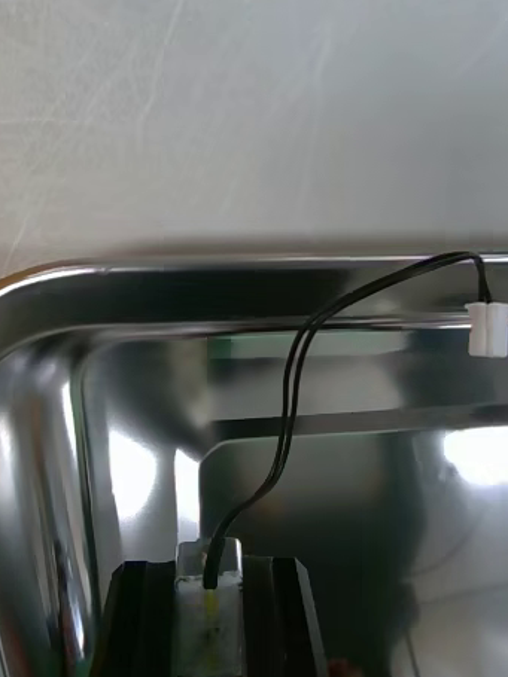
Looking at this photo, would you say the spot at pixel (274, 540) is nearer to the camera than the spot at pixel (161, 136)?
A: No B: Yes
A
Between the spot at pixel (274, 540) and the spot at pixel (344, 415), what's the distance?
A: 2.8 cm B: 6.9 cm C: 4.4 cm
C
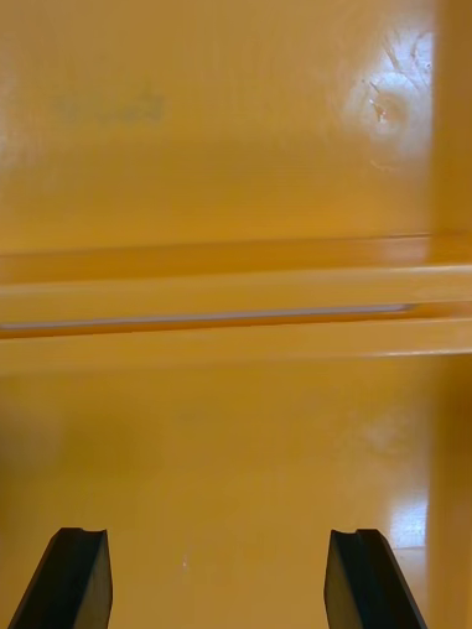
Looking at this photo, would you say the spot at pixel (207, 611) is nearer to the camera than the spot at pixel (385, 201)?
A: Yes B: No
B
Between the spot at pixel (93, 351) and the spot at pixel (207, 611), what's the distance?
A: 20.0 cm B: 38.2 cm
A
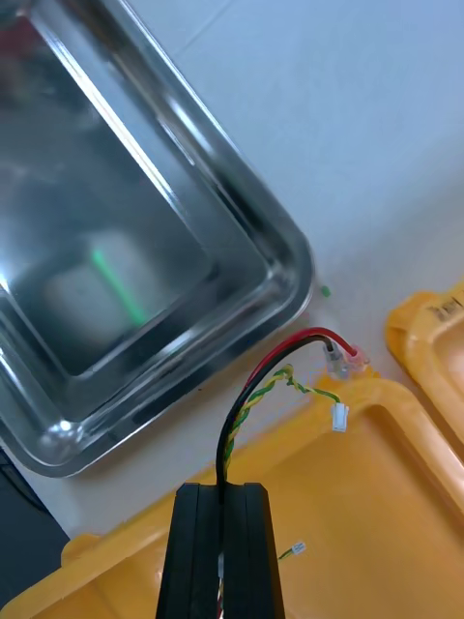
Looking at this photo, would you say the spot at pixel (111, 574) is nearer to the camera than the spot at pixel (417, 480)?
A: Yes B: No
B
Between the spot at pixel (111, 574) and the spot at pixel (417, 480), what's the distance?
A: 46.9 cm B: 24.6 cm
B
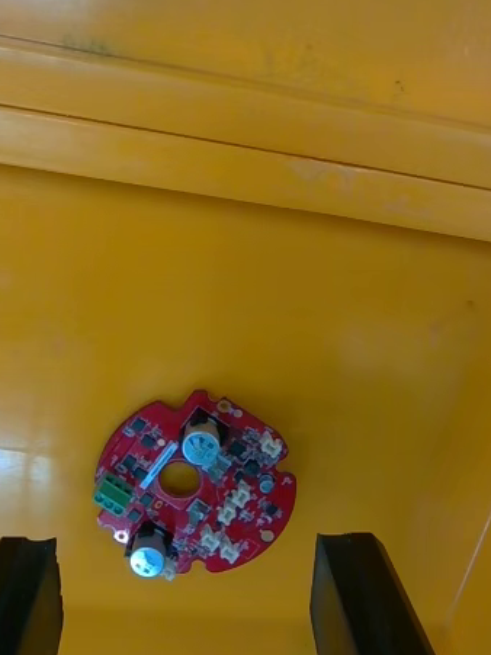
Looking at this photo, would you say the spot at pixel (127, 286) is nearer to the camera than the spot at pixel (189, 546)?
A: Yes B: No
A
Between the spot at pixel (22, 135) and the spot at pixel (301, 288), what's the distance?
A: 23.7 cm B: 41.7 cm C: 13.5 cm D: 73.3 cm
C
